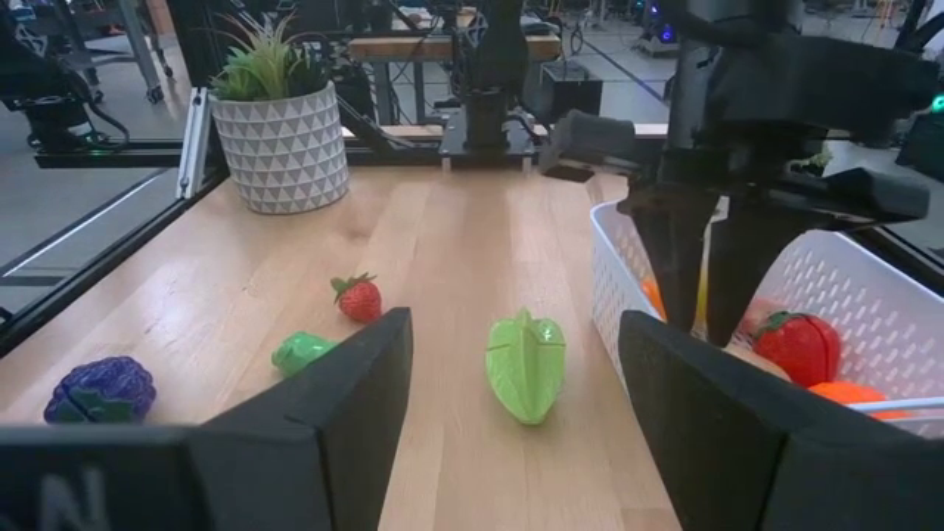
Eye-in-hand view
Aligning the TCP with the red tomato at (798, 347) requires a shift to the right.
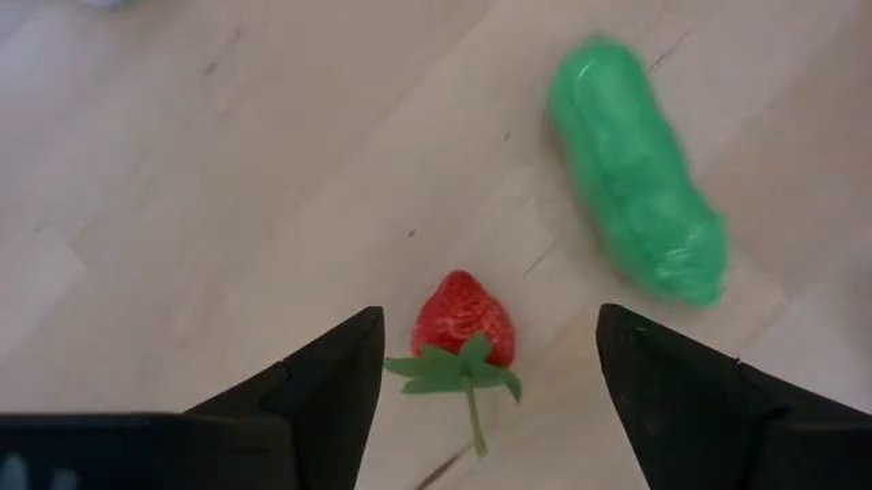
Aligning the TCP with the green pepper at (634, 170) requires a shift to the right.
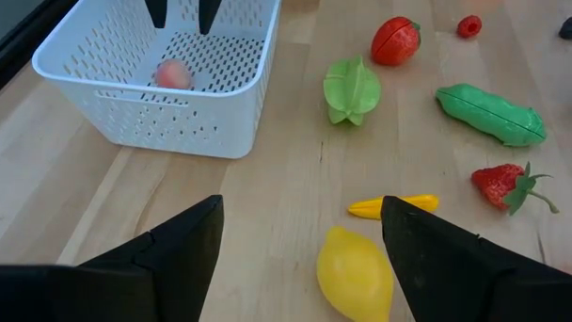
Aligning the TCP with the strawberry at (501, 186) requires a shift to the right.
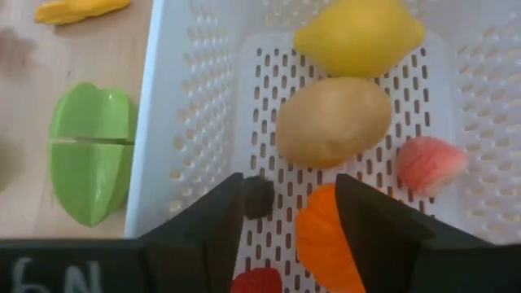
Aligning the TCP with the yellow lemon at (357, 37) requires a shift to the right.
